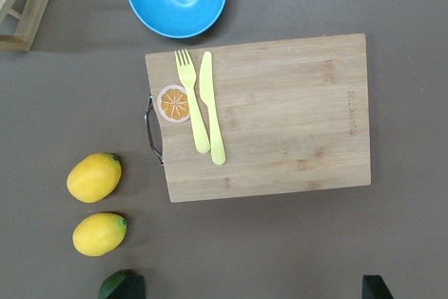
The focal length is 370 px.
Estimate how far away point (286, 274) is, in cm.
64.8
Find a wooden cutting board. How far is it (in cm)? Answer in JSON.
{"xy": [292, 96], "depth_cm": 56.3}
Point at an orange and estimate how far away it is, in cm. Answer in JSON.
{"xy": [172, 101], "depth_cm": 55.9}
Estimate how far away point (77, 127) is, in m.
0.583
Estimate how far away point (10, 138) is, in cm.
58.6
